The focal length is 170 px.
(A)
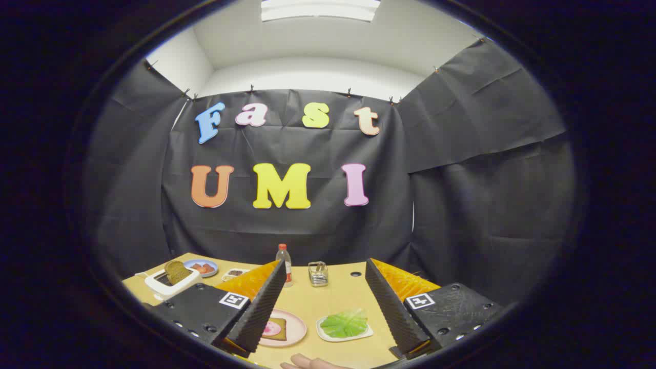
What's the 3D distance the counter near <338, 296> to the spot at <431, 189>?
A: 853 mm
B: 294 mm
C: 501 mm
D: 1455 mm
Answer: A
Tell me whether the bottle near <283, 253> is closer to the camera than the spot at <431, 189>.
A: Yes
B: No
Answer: A
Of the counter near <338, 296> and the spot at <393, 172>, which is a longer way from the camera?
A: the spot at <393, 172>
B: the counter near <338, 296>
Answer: A
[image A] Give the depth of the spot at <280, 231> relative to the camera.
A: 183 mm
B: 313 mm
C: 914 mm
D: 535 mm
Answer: C
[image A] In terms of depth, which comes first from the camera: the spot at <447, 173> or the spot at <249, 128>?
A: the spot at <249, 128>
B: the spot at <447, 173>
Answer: B
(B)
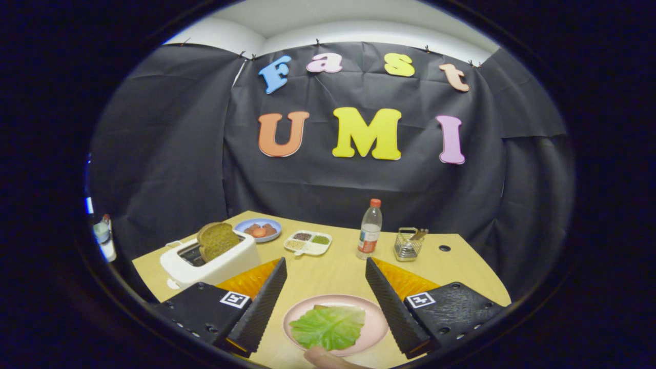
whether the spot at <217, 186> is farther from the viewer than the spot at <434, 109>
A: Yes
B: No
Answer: A
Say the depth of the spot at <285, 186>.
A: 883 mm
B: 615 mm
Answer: A
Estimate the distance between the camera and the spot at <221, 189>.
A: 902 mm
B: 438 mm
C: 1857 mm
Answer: A
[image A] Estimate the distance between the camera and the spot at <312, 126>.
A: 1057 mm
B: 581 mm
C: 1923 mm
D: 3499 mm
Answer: A
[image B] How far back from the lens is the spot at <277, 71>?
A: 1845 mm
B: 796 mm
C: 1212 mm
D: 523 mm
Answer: B
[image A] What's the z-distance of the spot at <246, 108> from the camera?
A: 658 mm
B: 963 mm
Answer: B
